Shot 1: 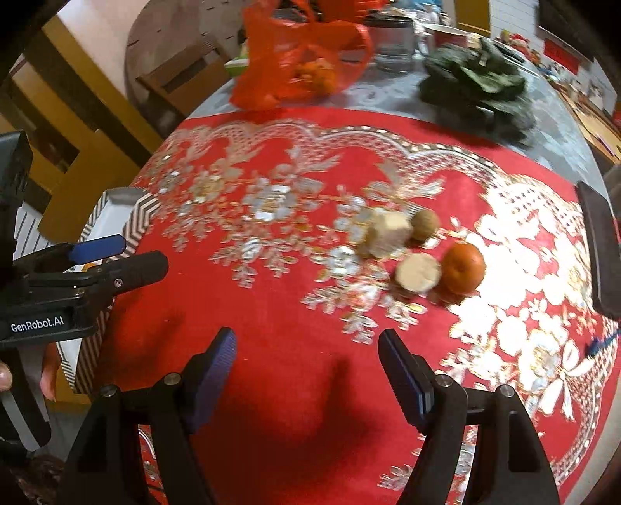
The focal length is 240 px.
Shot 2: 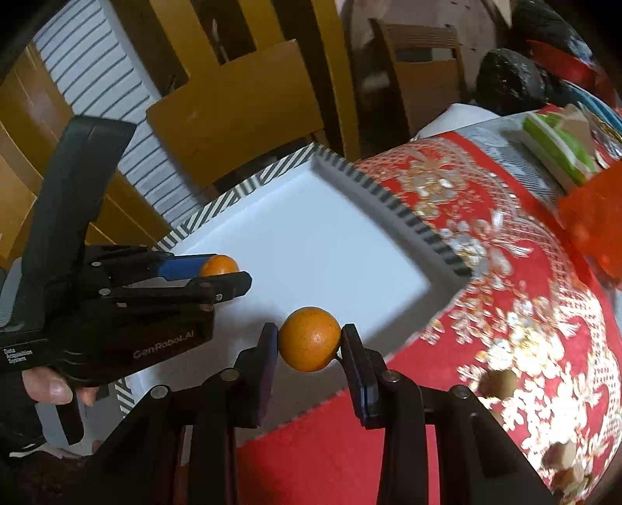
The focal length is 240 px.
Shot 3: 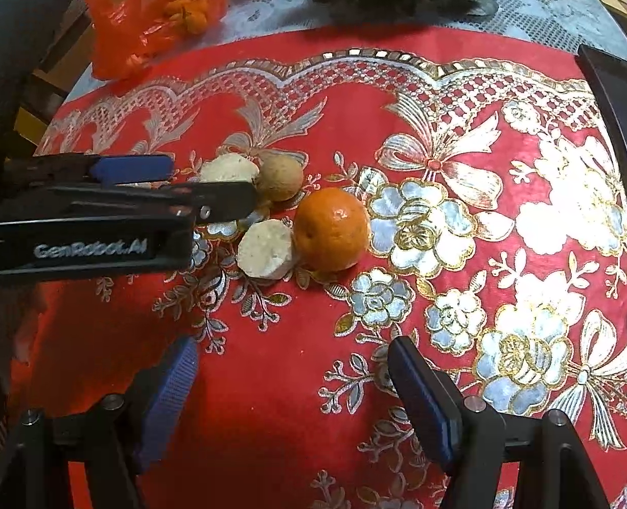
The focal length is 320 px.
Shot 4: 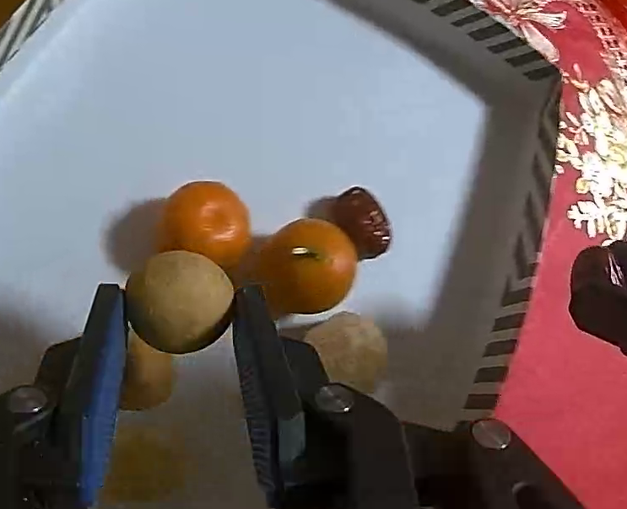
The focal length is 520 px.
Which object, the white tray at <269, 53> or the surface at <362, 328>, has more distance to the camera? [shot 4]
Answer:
the white tray at <269, 53>
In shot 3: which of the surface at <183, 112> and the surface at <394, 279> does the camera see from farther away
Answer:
the surface at <183, 112>
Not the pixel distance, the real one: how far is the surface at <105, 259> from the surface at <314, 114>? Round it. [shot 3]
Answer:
approx. 15cm
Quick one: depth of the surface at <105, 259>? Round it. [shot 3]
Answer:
approx. 8cm
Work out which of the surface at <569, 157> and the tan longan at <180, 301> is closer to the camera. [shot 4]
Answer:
the tan longan at <180, 301>
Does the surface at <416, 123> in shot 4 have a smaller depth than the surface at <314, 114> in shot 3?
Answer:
no
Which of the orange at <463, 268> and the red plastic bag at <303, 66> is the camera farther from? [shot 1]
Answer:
the red plastic bag
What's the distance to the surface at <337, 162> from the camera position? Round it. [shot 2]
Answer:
approx. 24cm
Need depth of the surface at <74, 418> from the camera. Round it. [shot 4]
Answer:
approx. 7cm
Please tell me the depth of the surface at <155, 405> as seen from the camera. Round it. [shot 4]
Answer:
approx. 16cm
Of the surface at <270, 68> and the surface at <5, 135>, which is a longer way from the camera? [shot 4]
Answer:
the surface at <270, 68>
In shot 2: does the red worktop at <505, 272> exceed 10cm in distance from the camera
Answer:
yes
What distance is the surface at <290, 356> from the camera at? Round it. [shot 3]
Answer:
approx. 14cm
